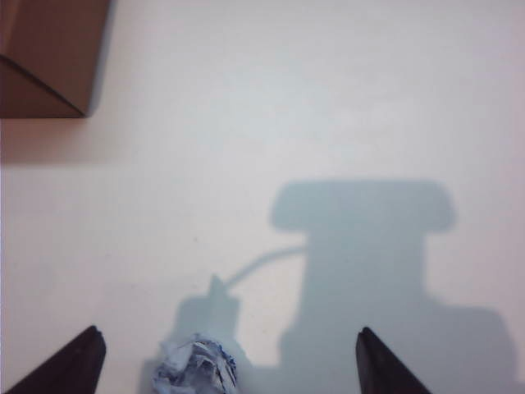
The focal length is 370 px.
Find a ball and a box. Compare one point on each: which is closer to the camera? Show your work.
Ball: pixel (198, 364), depth ≈ 15.7 cm
Box: pixel (49, 57), depth ≈ 18.3 cm
Compare the depths: 15.7 < 18.3
Answer: ball
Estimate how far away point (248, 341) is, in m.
0.181
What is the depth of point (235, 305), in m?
0.186
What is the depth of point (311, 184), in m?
0.193
